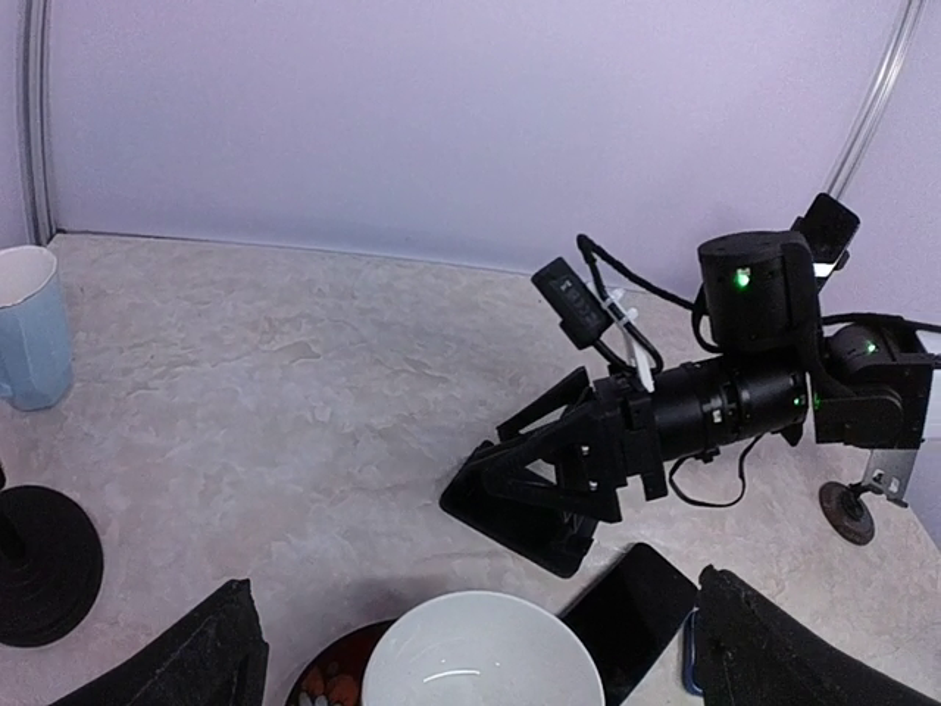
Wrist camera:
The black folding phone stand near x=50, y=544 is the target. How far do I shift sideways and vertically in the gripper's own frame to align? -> 26 centimeters to the left, then 12 centimeters down
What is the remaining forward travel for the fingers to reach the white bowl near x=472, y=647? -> 9 centimeters
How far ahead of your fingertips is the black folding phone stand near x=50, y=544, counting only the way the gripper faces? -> 10 centimeters
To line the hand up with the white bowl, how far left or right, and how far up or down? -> 0 centimeters to the left, then 16 centimeters down
